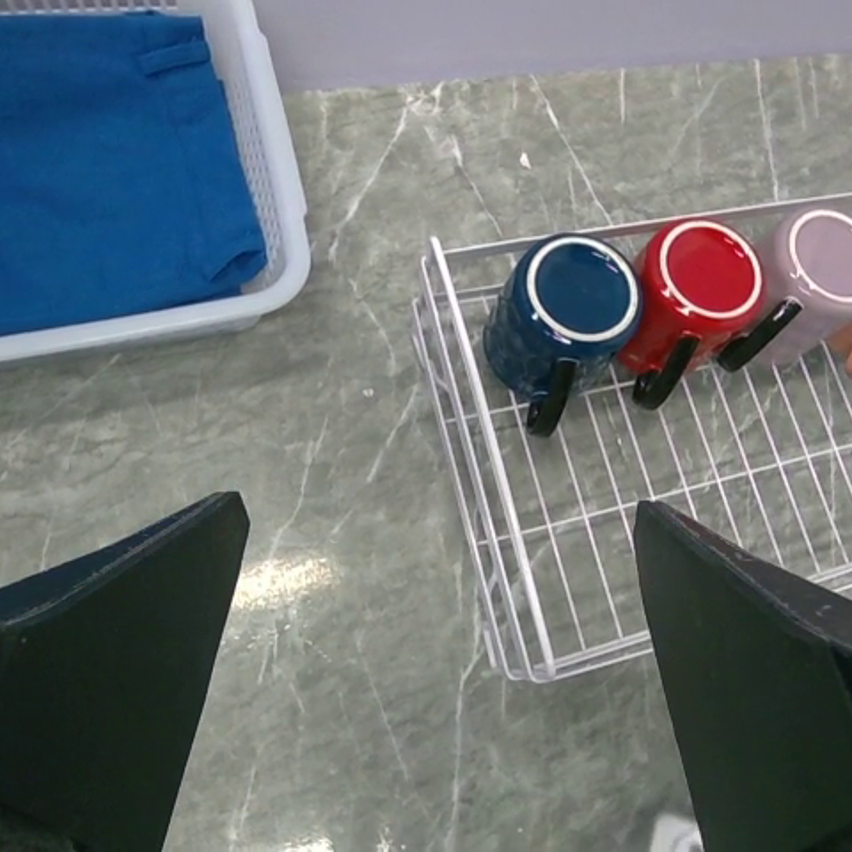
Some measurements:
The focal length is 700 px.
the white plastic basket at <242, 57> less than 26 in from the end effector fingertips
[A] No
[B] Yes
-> [B] Yes
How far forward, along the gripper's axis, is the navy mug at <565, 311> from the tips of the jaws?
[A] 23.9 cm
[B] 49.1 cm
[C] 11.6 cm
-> [A] 23.9 cm
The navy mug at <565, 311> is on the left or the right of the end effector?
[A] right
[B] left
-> [A] right
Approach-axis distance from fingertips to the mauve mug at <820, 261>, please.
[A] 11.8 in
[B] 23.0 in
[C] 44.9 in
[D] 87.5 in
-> [A] 11.8 in
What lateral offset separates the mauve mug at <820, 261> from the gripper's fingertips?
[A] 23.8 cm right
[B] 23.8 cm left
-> [A] 23.8 cm right
